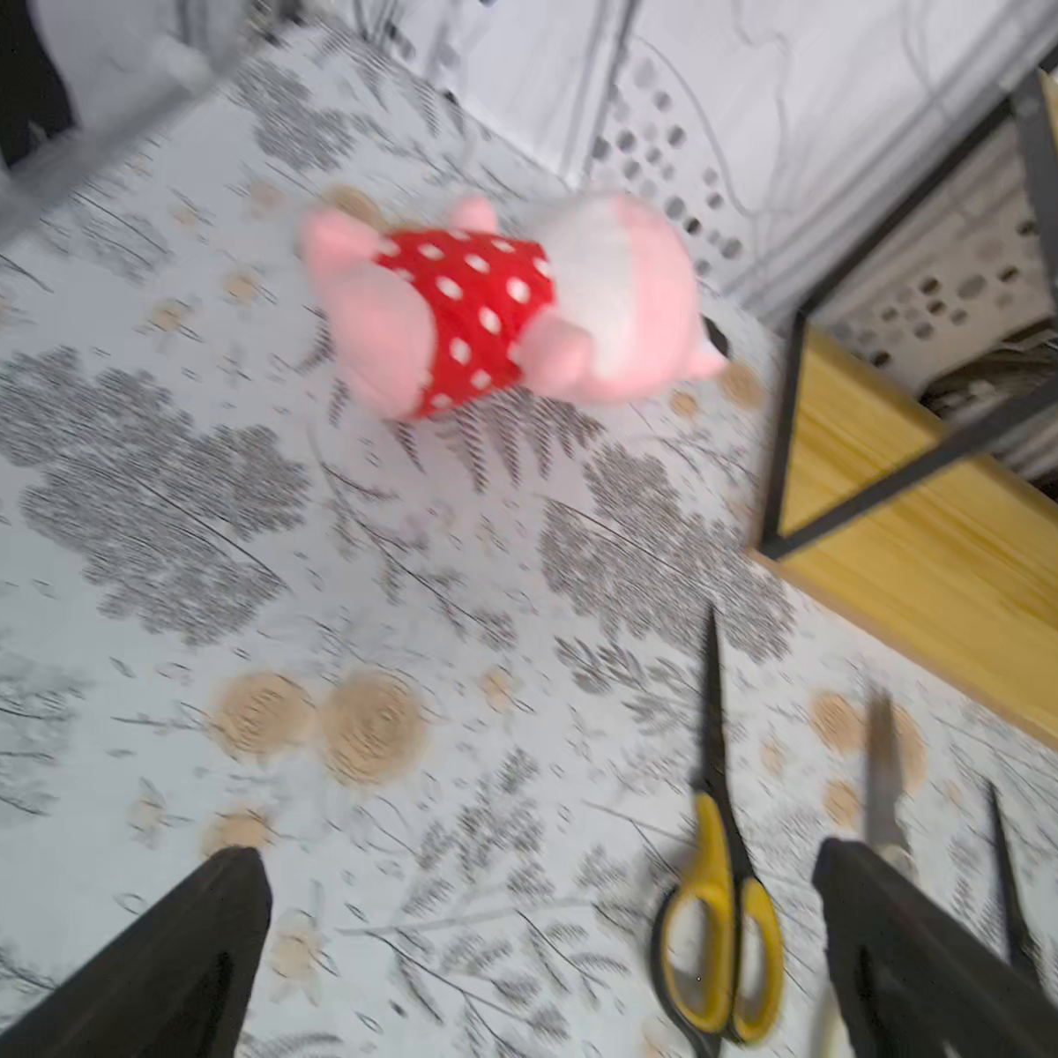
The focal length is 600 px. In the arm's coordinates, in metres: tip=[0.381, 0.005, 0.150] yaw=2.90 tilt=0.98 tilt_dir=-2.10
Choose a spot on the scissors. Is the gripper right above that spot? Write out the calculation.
Scissors: at (716, 1011)
Spot straight below the gripper: (372, 854)
Offset right in the picture ≈ 0.130 m
Offset up in the picture ≈ -0.049 m
Picture right, in the arm's axes = (cos(yaw), sin(yaw)) = (cos(2.90), sin(2.90)) = (-0.971, 0.239)
Picture up, in the arm's axes = (-sin(yaw), cos(yaw)) = (-0.239, -0.971)
Move = offset right × picture right + offset up × picture up = 0.130 × (-0.971, 0.239) + (-0.049) × (-0.239, -0.971) = (-0.115, 0.079) m
New position = tip + move = (0.381, 0.005) + (-0.115, 0.079) = (0.266, 0.084) m
Length of the move = √((-0.115)² + 0.079²) = 0.140 m
Lined up (within 0.02 m)? 0.140 ≥ 0.02, so no
